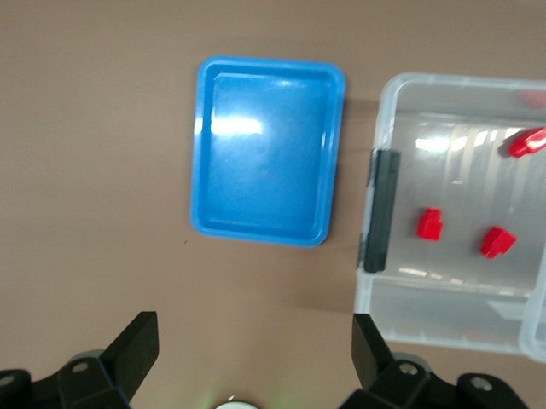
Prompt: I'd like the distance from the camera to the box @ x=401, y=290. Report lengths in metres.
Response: 0.641

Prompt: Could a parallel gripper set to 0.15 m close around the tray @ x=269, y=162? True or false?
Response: False

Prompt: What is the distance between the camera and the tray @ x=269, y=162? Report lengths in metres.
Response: 0.633

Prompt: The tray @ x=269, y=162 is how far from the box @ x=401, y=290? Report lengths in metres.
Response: 0.357

